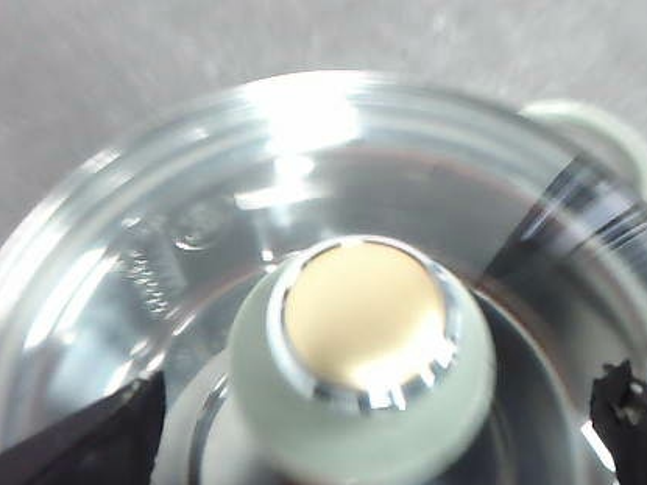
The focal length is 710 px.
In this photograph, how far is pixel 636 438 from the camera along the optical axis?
0.11 meters

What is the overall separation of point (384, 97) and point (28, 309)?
14.6cm

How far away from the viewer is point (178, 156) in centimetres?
26.3

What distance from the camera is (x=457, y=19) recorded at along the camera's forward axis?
480 millimetres

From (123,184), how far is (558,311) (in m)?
0.17

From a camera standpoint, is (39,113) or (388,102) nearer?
(388,102)

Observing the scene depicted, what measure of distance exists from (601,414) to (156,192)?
0.598ft

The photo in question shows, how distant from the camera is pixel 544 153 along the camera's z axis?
26.4 centimetres

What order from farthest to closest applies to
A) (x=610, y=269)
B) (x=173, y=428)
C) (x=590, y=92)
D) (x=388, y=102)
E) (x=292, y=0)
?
1. (x=292, y=0)
2. (x=590, y=92)
3. (x=173, y=428)
4. (x=388, y=102)
5. (x=610, y=269)

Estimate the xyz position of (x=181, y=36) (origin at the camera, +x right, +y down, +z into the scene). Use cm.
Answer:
(-9.2, -13.5, 47.7)

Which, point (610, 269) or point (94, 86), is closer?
point (610, 269)

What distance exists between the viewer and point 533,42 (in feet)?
1.54

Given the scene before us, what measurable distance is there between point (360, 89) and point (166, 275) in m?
0.10

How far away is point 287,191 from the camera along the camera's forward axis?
10.95 inches

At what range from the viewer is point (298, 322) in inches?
6.75

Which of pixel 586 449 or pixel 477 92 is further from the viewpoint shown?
pixel 477 92

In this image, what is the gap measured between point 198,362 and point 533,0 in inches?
13.70

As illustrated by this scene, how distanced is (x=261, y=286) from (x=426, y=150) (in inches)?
3.99

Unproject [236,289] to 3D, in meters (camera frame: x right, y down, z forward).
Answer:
(-0.036, 0.020, 0.298)

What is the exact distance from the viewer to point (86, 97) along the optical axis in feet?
1.51

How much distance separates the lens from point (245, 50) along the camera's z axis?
1.539 feet

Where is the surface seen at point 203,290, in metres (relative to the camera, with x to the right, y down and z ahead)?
(-0.048, 0.020, 0.290)

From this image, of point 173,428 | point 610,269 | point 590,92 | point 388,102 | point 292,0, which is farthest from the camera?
point 292,0
